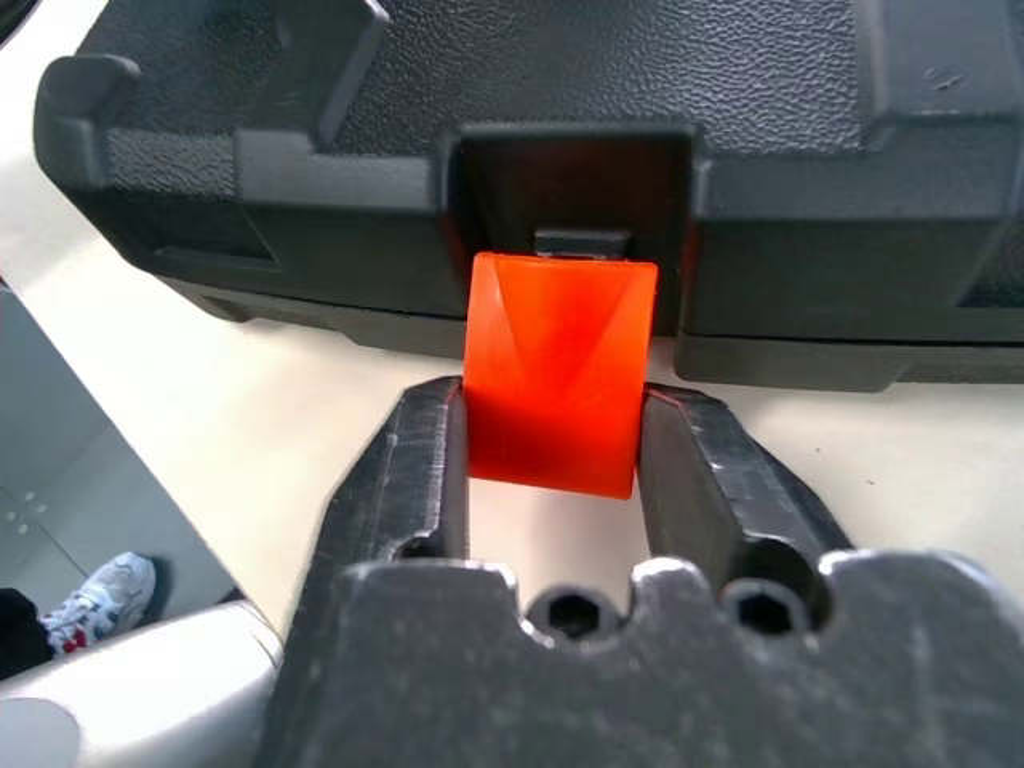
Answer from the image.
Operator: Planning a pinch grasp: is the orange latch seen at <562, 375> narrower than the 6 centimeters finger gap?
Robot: yep
